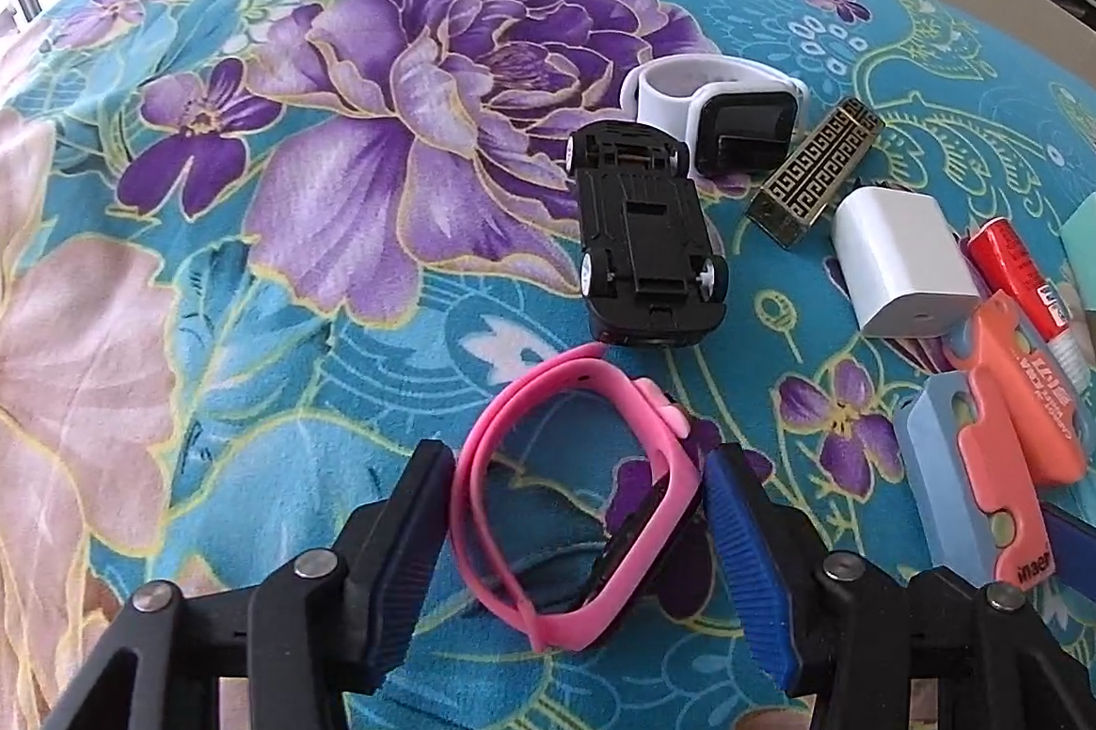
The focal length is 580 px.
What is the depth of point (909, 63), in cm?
24.7
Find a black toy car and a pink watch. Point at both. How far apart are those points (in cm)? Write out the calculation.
Black toy car: pixel (654, 280), depth ≈ 13.6 cm
Pink watch: pixel (659, 425), depth ≈ 12.7 cm
Offset across the image ≈ 3.3 cm
Depth offset = 13.6 - 12.7 = 0.9 cm
Straight-line distance = sqrt(offset across the image^2 + depth offset^2) = sqrt(3.3^2 + 0.9^2) = 3.4 cm
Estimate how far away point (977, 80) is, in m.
0.25
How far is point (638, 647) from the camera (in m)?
0.11
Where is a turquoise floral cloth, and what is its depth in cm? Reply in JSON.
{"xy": [251, 226], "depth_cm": 15.6}
